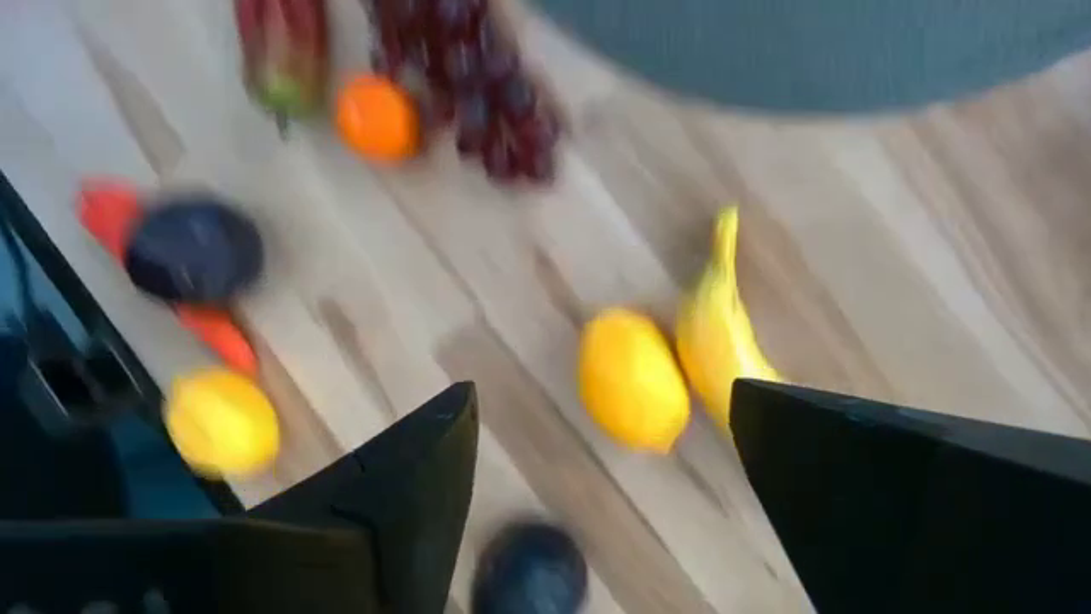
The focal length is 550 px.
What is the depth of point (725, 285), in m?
0.242
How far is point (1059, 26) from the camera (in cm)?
21.7
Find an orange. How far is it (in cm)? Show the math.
Position in the image: (377, 110)
Edges: (377, 75), (377, 159)
Apparent span = 159 - 75 = 84 px
Real span ≈ 3.9 cm
Depth = focal length · real span / apparent span = 550 · 3.9 / 84 = 25.5 cm
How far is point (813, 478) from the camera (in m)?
0.078
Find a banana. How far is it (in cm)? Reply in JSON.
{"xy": [721, 357], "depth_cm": 24.0}
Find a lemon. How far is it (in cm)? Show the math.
Position in the image: (634, 393)
Edges: (600, 314), (660, 452)
Apparent span = √((660 - 600)² + (452 - 314)²) = 150 px
Real span ≈ 6.7 cm
Depth = focal length · real span / apparent span = 550 · 6.7 / 150 = 24.6 cm
